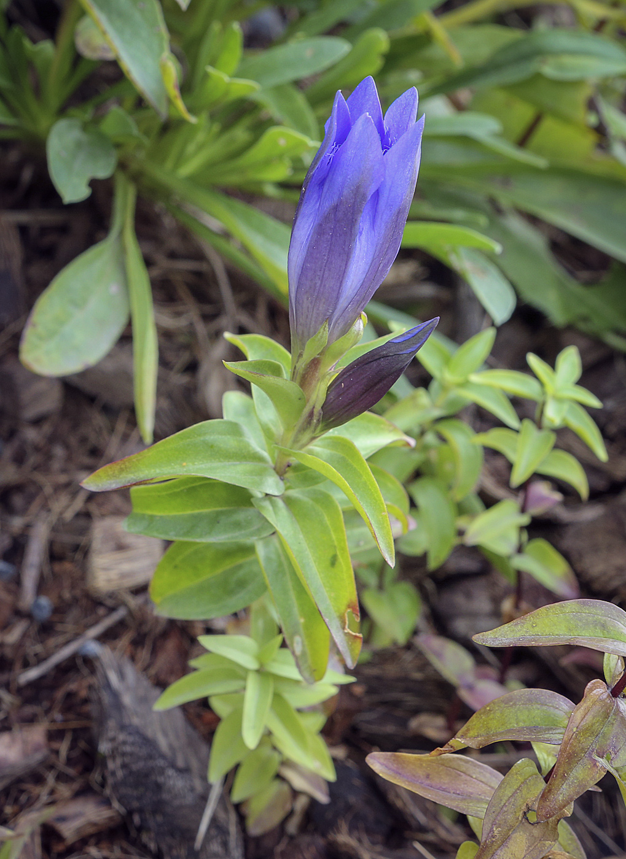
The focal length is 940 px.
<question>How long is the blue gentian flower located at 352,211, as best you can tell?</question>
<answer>4.0 cm</answer>
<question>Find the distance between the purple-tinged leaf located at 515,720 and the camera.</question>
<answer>13.6 cm</answer>
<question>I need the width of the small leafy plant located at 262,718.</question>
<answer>3.8 cm</answer>
